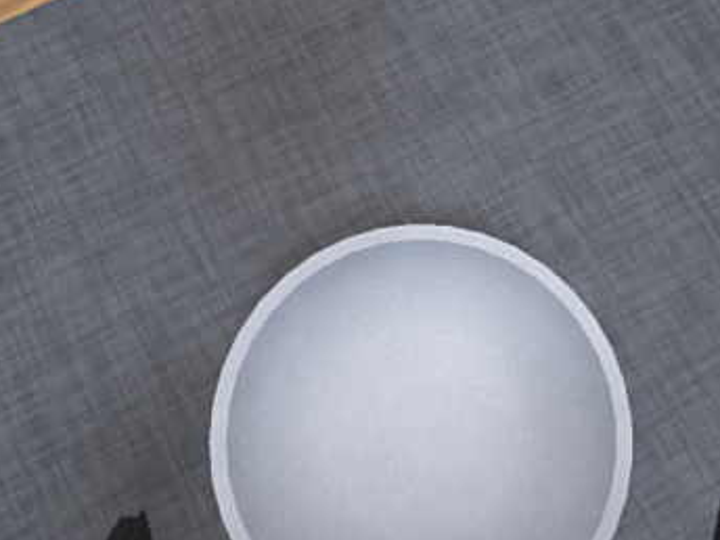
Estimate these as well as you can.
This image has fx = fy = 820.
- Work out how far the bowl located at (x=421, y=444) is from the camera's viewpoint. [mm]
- 180mm
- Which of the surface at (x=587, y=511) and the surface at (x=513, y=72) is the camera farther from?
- the surface at (x=513, y=72)
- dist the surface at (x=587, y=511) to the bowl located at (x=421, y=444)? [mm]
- 38mm
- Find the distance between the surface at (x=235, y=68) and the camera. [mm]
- 198mm
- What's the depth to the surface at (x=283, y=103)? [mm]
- 196mm
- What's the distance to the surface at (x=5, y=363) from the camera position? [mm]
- 189mm
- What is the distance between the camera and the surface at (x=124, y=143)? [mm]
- 196mm
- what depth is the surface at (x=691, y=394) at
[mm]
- 183mm
